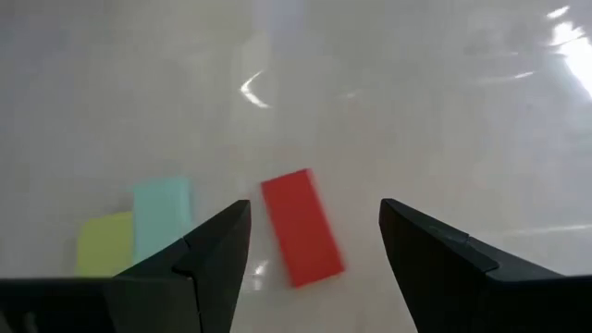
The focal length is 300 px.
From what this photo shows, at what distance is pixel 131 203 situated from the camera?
183 millimetres

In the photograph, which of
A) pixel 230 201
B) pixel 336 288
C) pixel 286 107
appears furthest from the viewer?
pixel 286 107

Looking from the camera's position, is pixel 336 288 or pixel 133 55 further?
pixel 133 55

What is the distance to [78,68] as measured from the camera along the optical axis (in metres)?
0.22

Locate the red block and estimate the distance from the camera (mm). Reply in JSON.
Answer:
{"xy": [301, 225], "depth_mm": 164}

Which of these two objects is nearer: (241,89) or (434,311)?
(434,311)

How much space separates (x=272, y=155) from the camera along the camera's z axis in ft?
0.63

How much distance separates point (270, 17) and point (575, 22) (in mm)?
235

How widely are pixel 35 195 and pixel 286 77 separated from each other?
0.18m

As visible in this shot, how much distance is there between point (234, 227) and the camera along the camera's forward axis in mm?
83

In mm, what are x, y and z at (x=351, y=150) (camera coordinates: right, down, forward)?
(36, -8, 192)

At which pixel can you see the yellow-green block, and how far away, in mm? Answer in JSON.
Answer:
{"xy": [104, 242], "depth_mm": 158}

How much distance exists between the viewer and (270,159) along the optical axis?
0.19m

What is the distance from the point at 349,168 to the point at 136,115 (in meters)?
0.15

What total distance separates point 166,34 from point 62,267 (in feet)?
0.57

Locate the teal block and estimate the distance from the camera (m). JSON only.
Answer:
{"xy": [163, 217], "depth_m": 0.163}

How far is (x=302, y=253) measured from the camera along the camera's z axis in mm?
158

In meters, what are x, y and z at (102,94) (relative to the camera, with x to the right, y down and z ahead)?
(-0.137, -0.049, 0.213)

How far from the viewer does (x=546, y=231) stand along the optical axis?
6.71 inches

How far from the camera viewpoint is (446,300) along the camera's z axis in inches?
2.74
